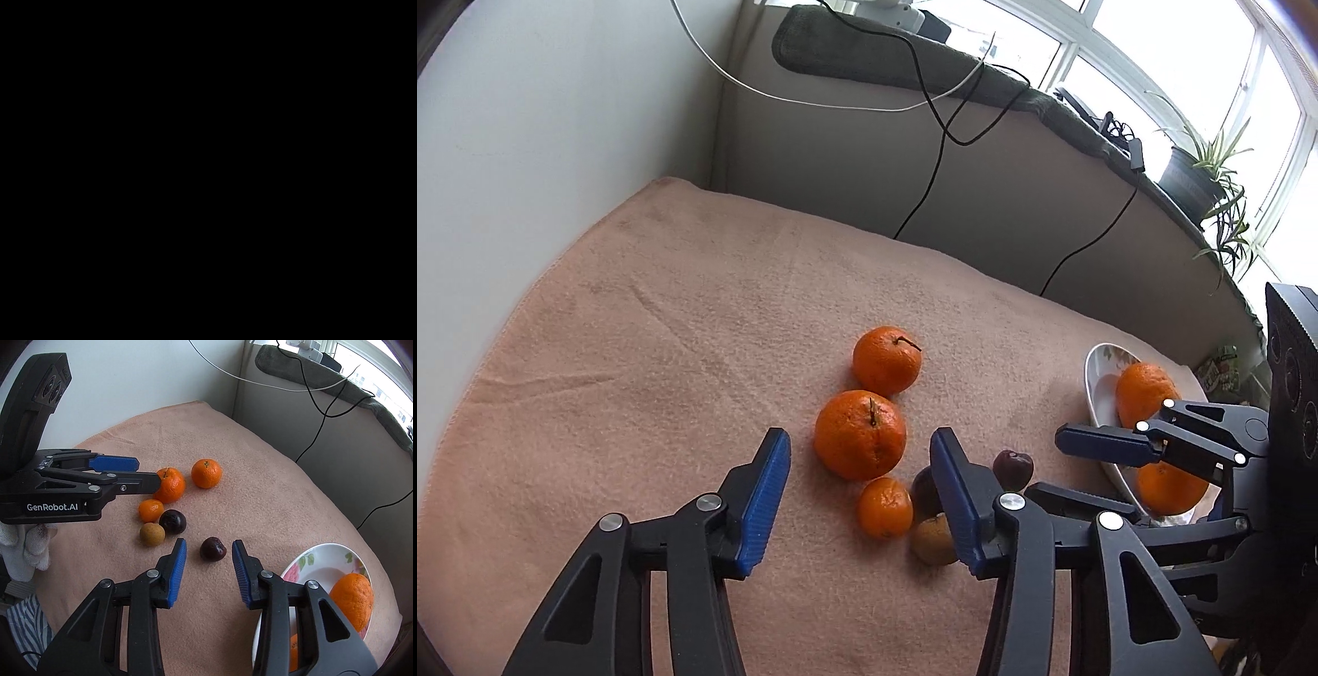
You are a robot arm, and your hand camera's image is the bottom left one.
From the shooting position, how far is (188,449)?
236mm

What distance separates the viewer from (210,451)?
0.238 m

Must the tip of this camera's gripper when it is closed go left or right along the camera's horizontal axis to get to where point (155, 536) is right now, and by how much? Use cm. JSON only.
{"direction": "left", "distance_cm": 5.0}

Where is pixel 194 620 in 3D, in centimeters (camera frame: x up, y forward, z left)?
(-10.6, 11.6, 1.2)

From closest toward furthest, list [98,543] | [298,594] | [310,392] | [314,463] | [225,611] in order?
[298,594]
[225,611]
[98,543]
[310,392]
[314,463]

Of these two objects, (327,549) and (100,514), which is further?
(327,549)

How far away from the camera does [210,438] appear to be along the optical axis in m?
0.257

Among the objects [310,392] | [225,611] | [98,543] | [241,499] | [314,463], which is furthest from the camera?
[314,463]

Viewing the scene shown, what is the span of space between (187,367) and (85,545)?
15.02 inches

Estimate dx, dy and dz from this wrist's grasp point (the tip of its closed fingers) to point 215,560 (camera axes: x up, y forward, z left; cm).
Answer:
(-1.7, 1.2, -0.6)

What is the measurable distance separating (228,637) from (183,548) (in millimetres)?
99

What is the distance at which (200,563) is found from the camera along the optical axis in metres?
0.149

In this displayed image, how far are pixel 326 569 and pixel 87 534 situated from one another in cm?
28.1

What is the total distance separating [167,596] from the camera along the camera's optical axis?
0.209 ft

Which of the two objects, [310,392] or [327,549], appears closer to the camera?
[327,549]

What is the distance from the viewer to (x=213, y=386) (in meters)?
0.339

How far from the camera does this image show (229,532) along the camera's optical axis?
0.168 metres

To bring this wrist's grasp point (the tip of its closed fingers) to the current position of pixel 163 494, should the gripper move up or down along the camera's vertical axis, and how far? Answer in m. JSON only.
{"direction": "up", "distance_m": 0.046}

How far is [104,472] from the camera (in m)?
0.097

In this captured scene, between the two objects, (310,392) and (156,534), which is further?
(310,392)

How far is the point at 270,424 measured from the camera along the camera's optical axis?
36.8 centimetres

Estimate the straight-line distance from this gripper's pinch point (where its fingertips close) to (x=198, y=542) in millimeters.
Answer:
33

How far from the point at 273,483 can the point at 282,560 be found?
108 millimetres

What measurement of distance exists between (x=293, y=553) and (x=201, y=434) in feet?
0.771

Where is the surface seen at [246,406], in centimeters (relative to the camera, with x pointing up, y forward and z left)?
(29.0, 40.0, -11.6)

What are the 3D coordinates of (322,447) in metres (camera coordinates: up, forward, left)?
(0.126, 0.277, -0.262)

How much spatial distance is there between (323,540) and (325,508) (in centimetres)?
5.8
